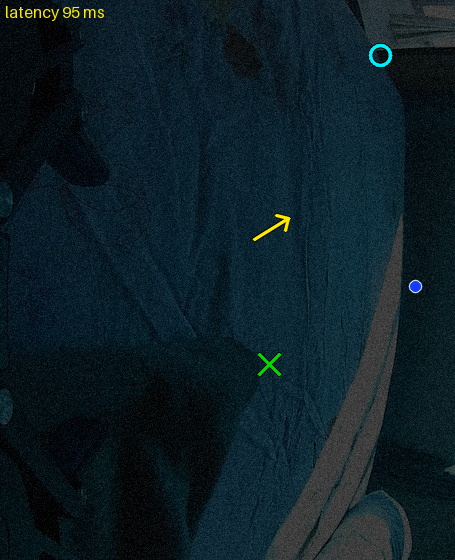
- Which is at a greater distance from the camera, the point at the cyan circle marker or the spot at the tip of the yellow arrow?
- It would be the point at the cyan circle marker.
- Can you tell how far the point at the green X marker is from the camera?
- Around 13.2 inches.
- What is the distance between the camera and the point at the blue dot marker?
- Around 55.9 inches.
